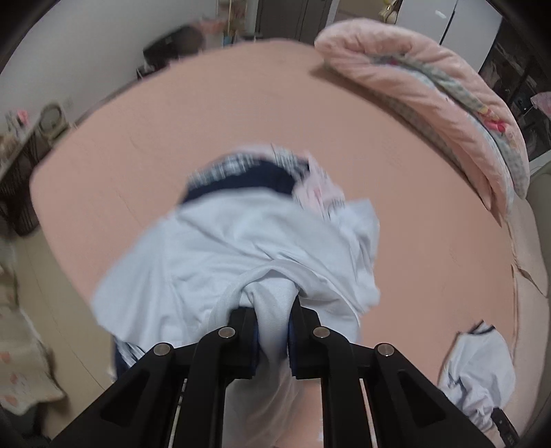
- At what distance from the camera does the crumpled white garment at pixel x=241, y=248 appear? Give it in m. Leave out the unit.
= 0.195
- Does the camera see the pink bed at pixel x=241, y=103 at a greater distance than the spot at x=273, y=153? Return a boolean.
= true
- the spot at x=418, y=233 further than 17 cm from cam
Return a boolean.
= true
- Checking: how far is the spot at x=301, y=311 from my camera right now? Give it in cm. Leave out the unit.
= 10.0
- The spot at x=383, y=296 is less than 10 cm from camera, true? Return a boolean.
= false
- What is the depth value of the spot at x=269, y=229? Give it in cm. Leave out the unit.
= 21.0
